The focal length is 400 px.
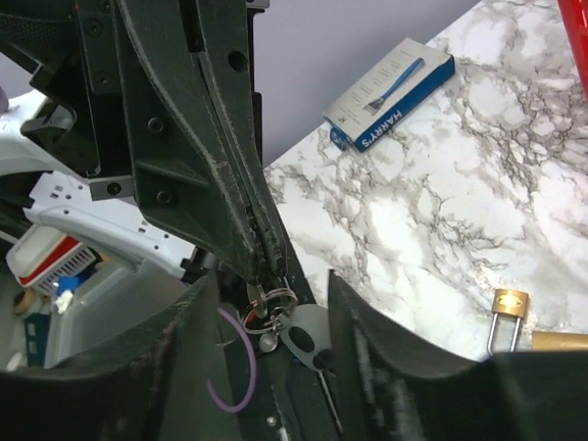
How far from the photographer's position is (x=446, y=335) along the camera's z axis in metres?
0.43

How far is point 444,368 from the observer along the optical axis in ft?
0.22

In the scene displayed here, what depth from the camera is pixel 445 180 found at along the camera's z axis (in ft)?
1.75

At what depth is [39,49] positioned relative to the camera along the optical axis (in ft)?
0.66

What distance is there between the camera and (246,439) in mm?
489

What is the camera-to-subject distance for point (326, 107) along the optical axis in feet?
2.49

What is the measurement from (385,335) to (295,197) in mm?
596

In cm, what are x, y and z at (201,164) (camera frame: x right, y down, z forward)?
(-3.3, -2.0, 14.3)

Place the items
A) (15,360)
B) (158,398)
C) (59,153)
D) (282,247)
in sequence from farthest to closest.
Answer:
(15,360)
(59,153)
(282,247)
(158,398)

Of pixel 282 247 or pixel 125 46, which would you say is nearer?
pixel 282 247

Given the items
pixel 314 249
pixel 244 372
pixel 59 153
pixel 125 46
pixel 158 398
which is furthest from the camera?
pixel 314 249

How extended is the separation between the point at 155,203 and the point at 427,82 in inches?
21.75

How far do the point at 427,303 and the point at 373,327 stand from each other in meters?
0.40

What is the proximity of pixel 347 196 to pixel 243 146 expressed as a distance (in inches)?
19.31

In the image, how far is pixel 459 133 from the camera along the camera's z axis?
22.08 inches

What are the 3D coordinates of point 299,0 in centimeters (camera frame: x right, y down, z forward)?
(0.9, -34.1, 62.7)

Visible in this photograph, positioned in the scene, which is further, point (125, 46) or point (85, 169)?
point (85, 169)

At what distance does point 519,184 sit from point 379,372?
48.6 centimetres

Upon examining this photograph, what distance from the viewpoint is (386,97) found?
634 millimetres

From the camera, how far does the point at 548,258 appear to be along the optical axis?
41.4 cm

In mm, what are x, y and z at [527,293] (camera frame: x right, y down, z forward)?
(233, 73, 399)

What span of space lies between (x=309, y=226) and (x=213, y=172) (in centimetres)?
50.3

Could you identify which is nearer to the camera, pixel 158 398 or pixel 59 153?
pixel 158 398
